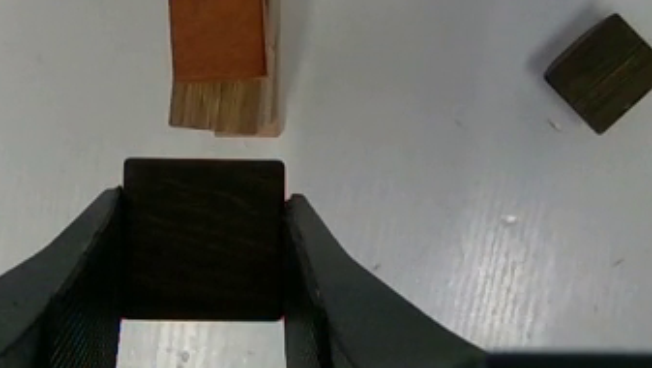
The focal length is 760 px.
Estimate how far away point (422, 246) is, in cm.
30.1
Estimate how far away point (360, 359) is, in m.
0.071
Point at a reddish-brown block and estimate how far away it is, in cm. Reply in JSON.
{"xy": [215, 33], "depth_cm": 23.7}
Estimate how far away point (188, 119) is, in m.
0.253
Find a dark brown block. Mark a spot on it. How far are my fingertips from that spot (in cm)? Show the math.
Where the fingertips would meet: at (205, 209), depth: about 14.9 cm
Dark brown block: at (204, 208), depth: about 13.9 cm
Ahead = object depth - fingertip depth = 13.9 - 14.9 = -1.0 cm
Right of the fingertips: about 0.0 cm
Down from the fingertips: about -0.1 cm
Total distance = sqrt(ahead^2 + right^2 + down^2) = sqrt((-1.0)^2 + 0.0^2 + (-0.1)^2) = 1.0 cm
